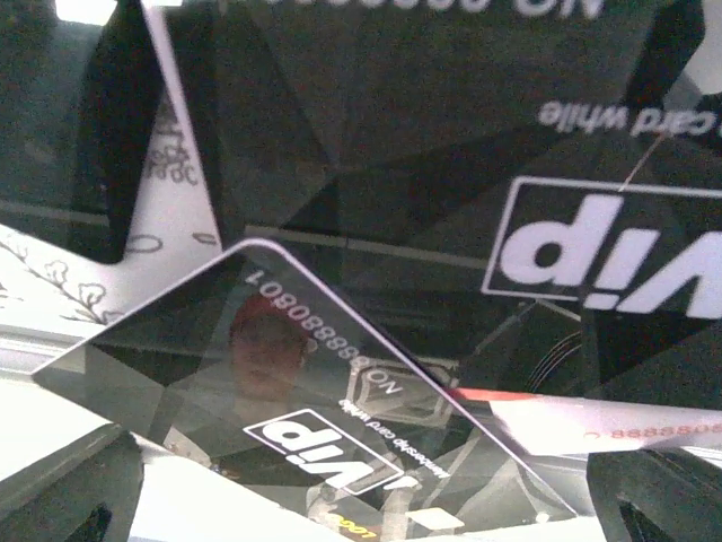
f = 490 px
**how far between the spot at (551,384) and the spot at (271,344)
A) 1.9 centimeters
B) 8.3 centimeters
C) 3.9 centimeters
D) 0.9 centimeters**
C) 3.9 centimeters

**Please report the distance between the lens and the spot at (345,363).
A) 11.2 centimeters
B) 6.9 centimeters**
B) 6.9 centimeters

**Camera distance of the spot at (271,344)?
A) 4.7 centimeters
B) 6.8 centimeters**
B) 6.8 centimeters

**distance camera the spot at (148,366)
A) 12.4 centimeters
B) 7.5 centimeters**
B) 7.5 centimeters

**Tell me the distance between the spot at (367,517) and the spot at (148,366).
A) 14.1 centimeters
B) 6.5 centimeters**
B) 6.5 centimeters

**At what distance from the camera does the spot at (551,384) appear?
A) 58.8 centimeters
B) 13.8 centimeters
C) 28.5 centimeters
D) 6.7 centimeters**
D) 6.7 centimeters

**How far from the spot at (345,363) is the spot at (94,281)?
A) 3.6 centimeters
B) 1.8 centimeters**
A) 3.6 centimeters

